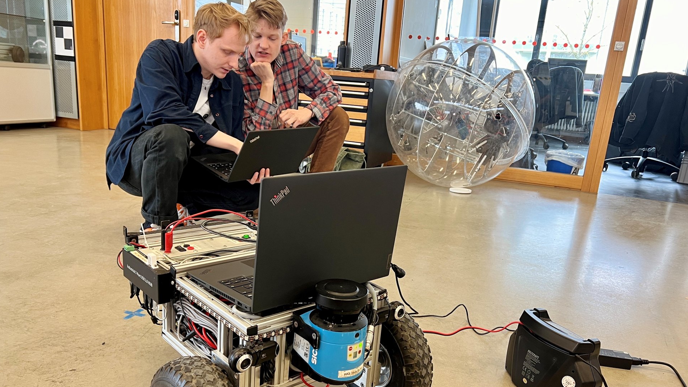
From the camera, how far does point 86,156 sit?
3.67 m

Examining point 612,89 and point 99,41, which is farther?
point 99,41

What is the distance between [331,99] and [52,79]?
421cm

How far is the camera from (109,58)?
200 inches

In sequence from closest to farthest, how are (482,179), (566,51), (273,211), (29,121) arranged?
1. (273,211)
2. (482,179)
3. (566,51)
4. (29,121)

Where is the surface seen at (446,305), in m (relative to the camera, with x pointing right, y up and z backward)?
(0.35, -0.39, -1.64)

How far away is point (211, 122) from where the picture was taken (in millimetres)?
1804

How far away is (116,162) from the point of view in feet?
5.67

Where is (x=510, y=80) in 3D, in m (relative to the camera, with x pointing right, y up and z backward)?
(1.05, 0.72, -3.01)

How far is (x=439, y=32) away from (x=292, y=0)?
1.39 meters

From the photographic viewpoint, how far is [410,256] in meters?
2.07

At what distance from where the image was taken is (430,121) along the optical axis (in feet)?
10.3

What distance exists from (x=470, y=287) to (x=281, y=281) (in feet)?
3.87

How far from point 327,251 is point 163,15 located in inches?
184

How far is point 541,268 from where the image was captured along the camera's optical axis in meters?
2.07

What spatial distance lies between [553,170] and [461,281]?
260 cm

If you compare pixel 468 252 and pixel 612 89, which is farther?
pixel 612 89

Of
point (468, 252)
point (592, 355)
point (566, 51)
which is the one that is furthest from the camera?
point (566, 51)

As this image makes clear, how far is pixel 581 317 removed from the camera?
165cm

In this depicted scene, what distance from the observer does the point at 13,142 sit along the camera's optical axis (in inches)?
160

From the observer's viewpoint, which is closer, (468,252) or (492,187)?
(468,252)

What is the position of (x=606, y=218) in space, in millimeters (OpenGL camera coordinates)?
(1702, -163, -3087)

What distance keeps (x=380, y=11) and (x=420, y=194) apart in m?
1.73
